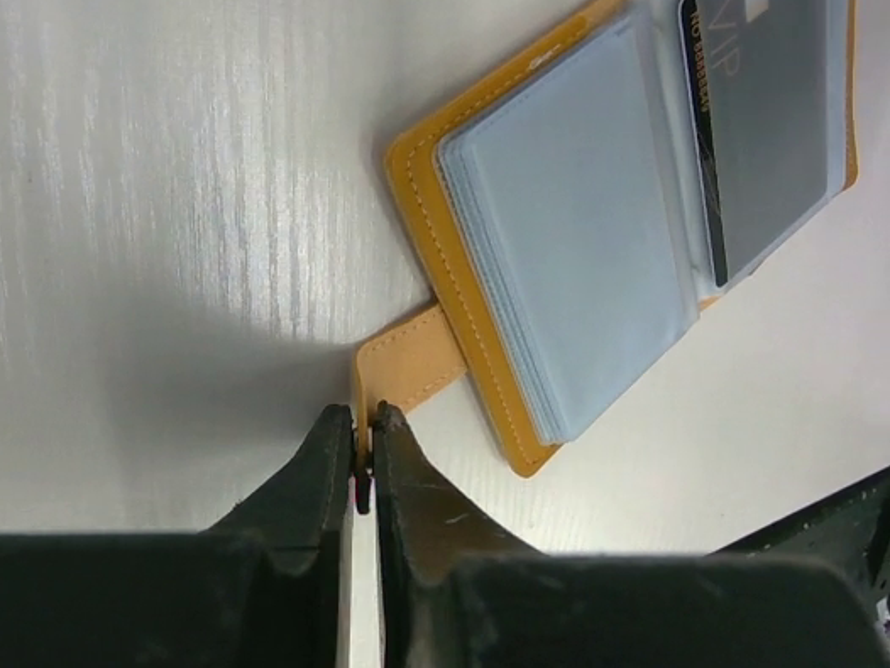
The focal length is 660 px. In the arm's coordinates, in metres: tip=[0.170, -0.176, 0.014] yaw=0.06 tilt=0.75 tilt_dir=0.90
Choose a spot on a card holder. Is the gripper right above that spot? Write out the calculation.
Card holder: at (549, 191)
Going straight down, the gripper lands at: (364, 422)
Offset right in the image ≈ 0.044 m
Offset up in the image ≈ 0.048 m
Image right, in the arm's axes = (cos(yaw), sin(yaw)) = (cos(0.06), sin(0.06)) = (0.998, 0.060)
Image up, in the arm's axes = (-sin(yaw), cos(yaw)) = (-0.060, 0.998)
Move = offset right * image right + offset up * image up = 0.044 * (0.998, 0.060) + 0.048 * (-0.060, 0.998) = (0.041, 0.051) m
Target = tip + move = (0.170, -0.176) + (0.041, 0.051) = (0.211, -0.125) m
Length of the move = sqrt(0.041^2 + 0.051^2) = 0.065 m
Lined up (within 0.02 m)? 0.065 >= 0.02, so no
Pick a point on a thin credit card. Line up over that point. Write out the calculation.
Thin credit card: at (752, 22)
Going straight down, the gripper lands at: (364, 422)
Offset right in the image ≈ 0.107 m
Offset up in the image ≈ 0.086 m
Image right, in the arm's axes = (cos(yaw), sin(yaw)) = (cos(0.06), sin(0.06)) = (0.998, 0.060)
Image up, in the arm's axes = (-sin(yaw), cos(yaw)) = (-0.060, 0.998)
Move = offset right * image right + offset up * image up = 0.107 * (0.998, 0.060) + 0.086 * (-0.060, 0.998) = (0.102, 0.092) m
Target = tip + move = (0.170, -0.176) + (0.102, 0.092) = (0.272, -0.084) m
Length of the move = sqrt(0.102^2 + 0.092^2) = 0.137 m
Lined up before moving (within 0.02 m)? 0.137 >= 0.02, so no
